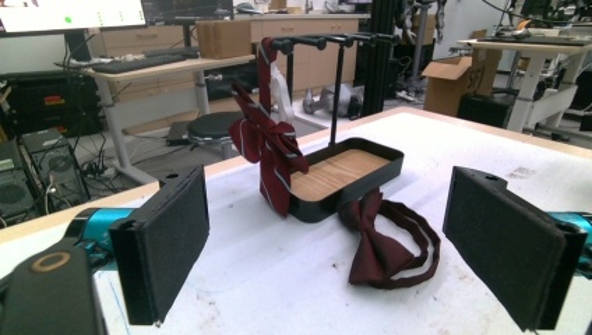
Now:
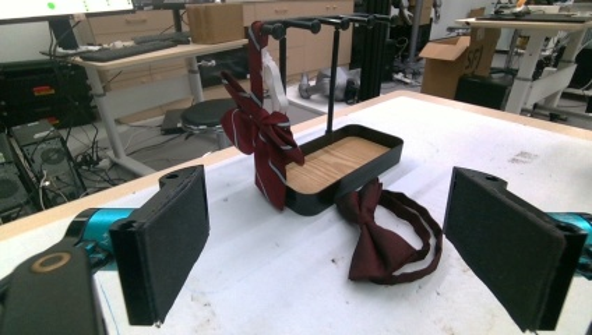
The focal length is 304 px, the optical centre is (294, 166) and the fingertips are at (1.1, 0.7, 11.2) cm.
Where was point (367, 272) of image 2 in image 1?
[367, 276]
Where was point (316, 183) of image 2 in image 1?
[318, 192]
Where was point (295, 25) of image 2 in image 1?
[302, 42]
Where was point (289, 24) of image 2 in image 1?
[297, 41]
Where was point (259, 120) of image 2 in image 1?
[266, 130]
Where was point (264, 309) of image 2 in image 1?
[267, 308]
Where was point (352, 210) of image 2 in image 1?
[353, 217]
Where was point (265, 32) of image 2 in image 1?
[275, 48]
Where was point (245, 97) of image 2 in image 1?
[253, 107]
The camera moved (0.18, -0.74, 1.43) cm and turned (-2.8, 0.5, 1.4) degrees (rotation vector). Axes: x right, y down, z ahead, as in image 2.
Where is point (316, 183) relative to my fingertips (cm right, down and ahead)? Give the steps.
In image 1: (318, 192)
Lens distortion: small
Without the rotation = (318, 192) rotated by (2.8, -0.5, -1.4) degrees = (316, 177)
Disparity in y = 177 - 183 = -6 px, too small to triangulate
Depth by eye ~ 37.0 cm
Right of the camera = (x - centre x) * depth / focal length = (316 - 294) * 37.0 / 304 = 2.7 cm
Down from the camera = (y - centre y) * depth / focal length = (183 - 166) * 37.0 / 304 = 2.1 cm
Offset = (right, down, depth) - fingertips = (2.7, 2.1, 37.0) - (1.1, 0.7, 11.2) = (1.6, 1.4, 25.8) cm
Would closing now pinch that exact spot? no
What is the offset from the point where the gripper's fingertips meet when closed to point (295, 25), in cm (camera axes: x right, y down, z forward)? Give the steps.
In image 1: (302, 42)
Lens distortion: small
Without the rotation = (302, 42) rotated by (2.8, -0.5, -1.4) degrees = (296, 24)
Disparity in x = 296 - 295 = 1 px, too small to triangulate
Depth by eye ~ 30.7 cm
Right of the camera = (x - centre x) * depth / focal length = (295 - 294) * 30.7 / 304 = 0.1 cm
Down from the camera = (y - centre y) * depth / focal length = (25 - 166) * 30.7 / 304 = -14.2 cm
Offset = (right, down, depth) - fingertips = (0.1, -14.2, 30.7) - (1.1, 0.7, 11.2) = (-1.0, -14.9, 19.5) cm
Would closing now pinch that exact spot? no
